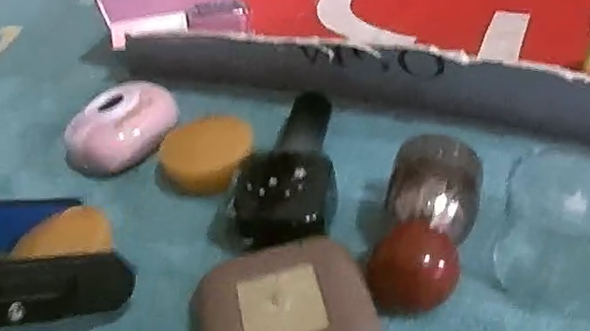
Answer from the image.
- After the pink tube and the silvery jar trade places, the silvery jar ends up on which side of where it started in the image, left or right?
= left
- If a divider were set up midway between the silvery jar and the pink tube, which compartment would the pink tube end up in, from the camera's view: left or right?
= left
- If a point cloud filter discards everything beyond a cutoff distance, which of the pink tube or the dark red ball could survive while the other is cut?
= the dark red ball
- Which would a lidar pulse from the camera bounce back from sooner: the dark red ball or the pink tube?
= the dark red ball
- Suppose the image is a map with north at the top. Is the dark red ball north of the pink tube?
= no
